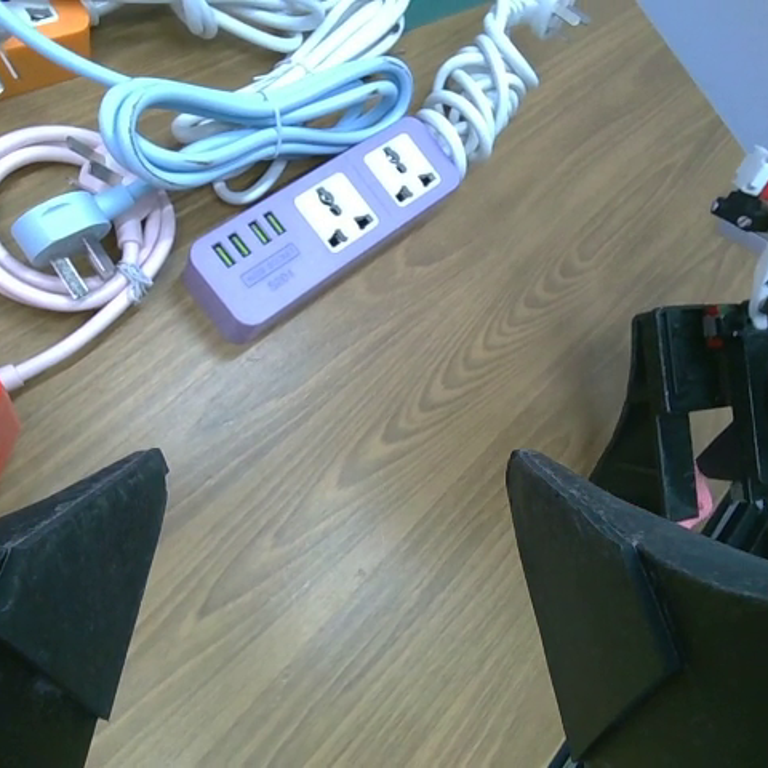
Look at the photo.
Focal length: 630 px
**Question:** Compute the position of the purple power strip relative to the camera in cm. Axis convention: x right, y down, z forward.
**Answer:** (-1.8, -8.4, 31.3)

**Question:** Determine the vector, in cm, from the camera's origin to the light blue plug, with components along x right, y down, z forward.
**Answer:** (-12.6, -5.7, 26.1)

